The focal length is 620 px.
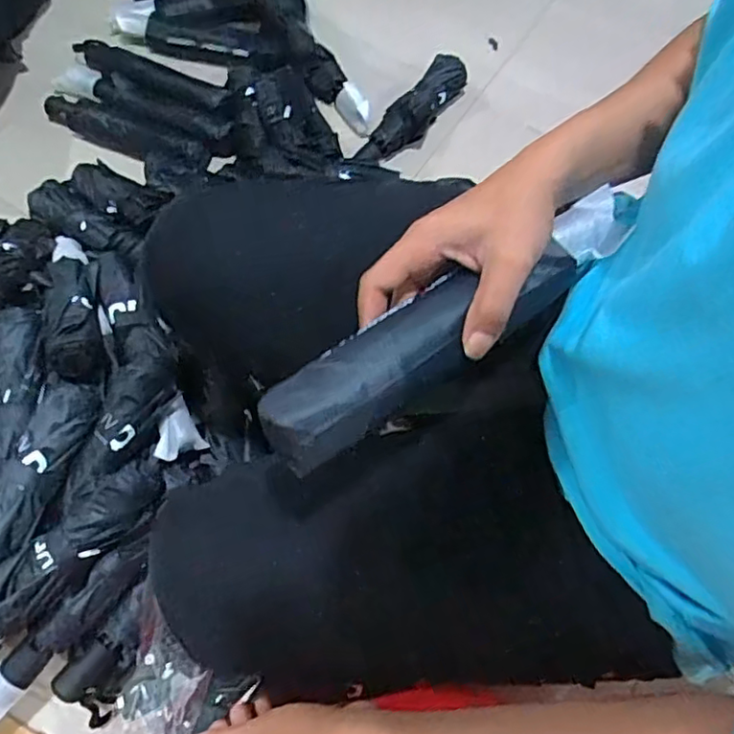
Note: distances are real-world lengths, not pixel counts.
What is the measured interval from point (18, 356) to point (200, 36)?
26.66 inches

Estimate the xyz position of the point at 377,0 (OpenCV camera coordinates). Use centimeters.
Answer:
(2.4, -86.4, 146.6)

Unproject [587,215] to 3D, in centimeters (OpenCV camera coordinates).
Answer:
(16.0, -11.0, 44.9)

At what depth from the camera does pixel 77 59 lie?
1027mm

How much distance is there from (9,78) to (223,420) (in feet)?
2.42

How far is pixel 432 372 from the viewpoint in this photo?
1.255 feet

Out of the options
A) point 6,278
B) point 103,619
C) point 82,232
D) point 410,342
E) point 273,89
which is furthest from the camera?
point 273,89

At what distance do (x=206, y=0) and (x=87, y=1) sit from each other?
20.8 centimetres

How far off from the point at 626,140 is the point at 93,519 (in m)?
0.55

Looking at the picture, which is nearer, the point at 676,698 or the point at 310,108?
the point at 676,698

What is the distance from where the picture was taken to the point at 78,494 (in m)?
0.59

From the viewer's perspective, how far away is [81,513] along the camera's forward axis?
58.9cm

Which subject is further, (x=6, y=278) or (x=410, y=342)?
(x=6, y=278)

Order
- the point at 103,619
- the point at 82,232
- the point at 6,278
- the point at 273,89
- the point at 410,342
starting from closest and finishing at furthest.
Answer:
the point at 410,342
the point at 103,619
the point at 6,278
the point at 82,232
the point at 273,89

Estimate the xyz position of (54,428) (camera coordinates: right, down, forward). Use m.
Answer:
(-0.310, 0.061, 0.616)

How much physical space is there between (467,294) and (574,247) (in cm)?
10.1

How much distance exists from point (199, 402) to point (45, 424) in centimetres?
16.5

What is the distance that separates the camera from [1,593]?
22.69 inches

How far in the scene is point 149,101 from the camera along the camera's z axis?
0.94 m

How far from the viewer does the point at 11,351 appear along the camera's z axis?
0.64m

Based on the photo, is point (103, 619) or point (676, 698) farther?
point (103, 619)

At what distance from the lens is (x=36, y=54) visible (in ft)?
3.37

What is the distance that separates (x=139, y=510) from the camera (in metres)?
0.60
